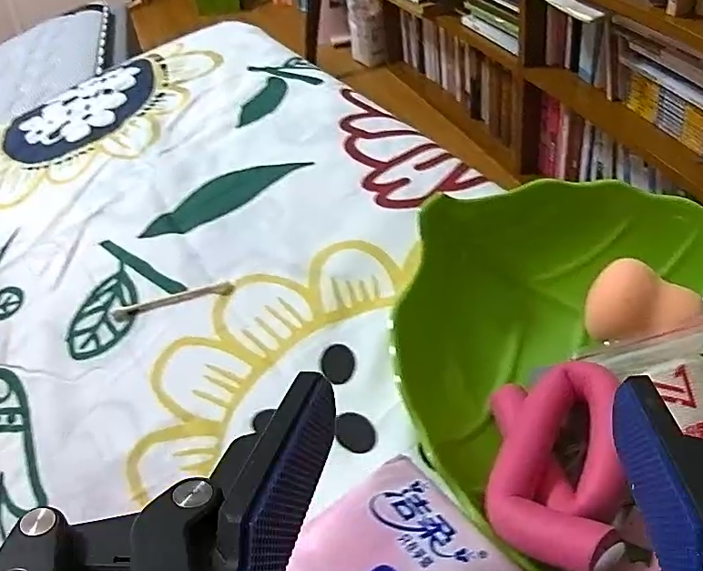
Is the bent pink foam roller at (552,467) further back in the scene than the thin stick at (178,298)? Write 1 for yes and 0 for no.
0

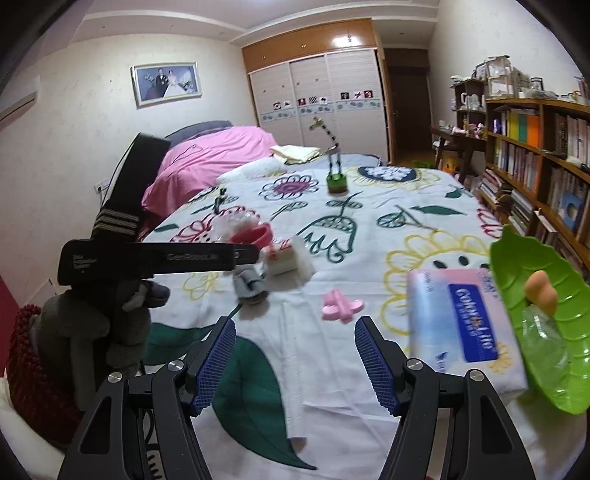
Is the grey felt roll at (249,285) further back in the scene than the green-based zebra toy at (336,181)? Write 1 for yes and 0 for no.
0

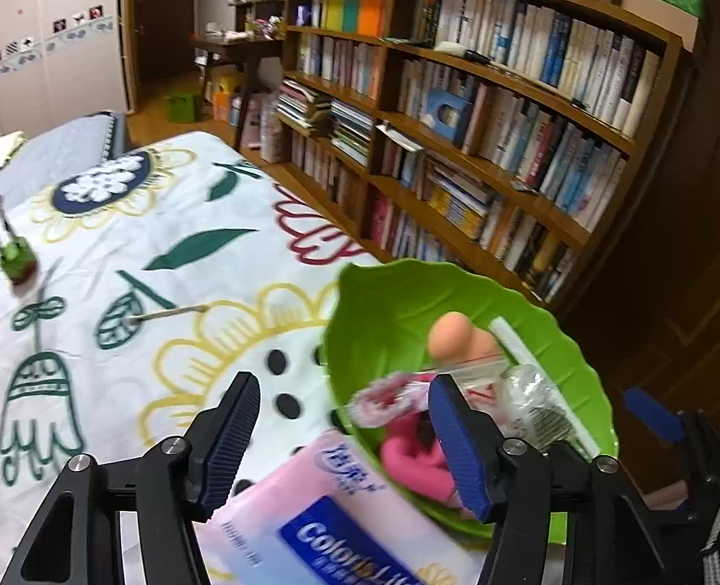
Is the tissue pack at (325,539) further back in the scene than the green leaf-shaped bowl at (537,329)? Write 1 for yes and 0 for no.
0

